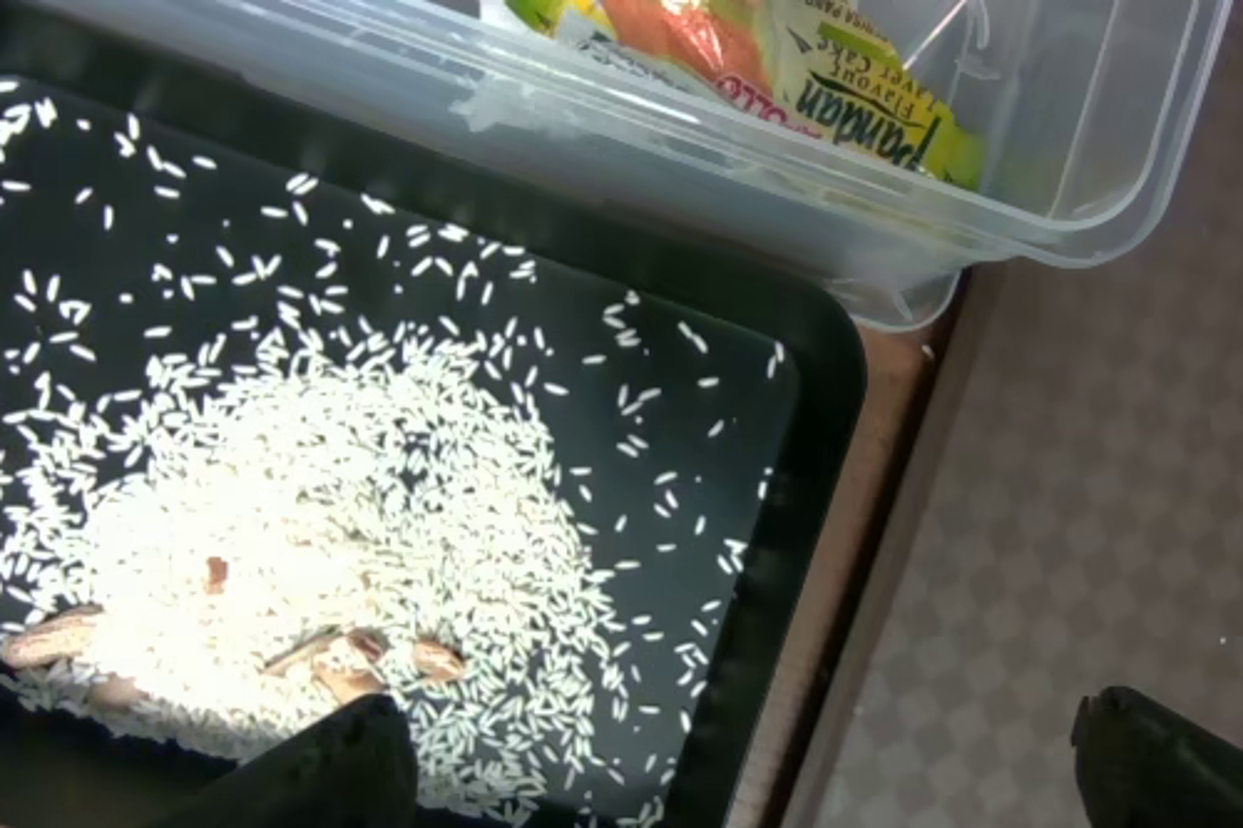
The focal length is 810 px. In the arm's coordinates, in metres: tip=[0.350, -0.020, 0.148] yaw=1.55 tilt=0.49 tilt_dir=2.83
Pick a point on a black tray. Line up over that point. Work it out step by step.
Black tray: at (41, 774)
Spot straight below the gripper: (660, 566)
Offset right in the picture ≈ -0.167 m
Offset up in the picture ≈ -0.054 m
Picture right, in the arm's axes = (cos(yaw), sin(yaw)) = (cos(1.55), sin(1.55)) = (0.021, 1.000)
Picture up, in the arm's axes = (-sin(yaw), cos(yaw)) = (-1.000, 0.021)
Move = offset right × picture right + offset up × picture up = -0.167 × (0.021, 1.000) + (-0.054) × (-1.000, 0.021) = (0.050, -0.168) m
Goal = tip + move = (0.350, -0.020) + (0.050, -0.168) = (0.400, -0.188) m
Length of the move = √(0.050² + (-0.168)²) = 0.175 m
Lined up before moving (within 0.02 m)? 0.175 ≥ 0.02, so no
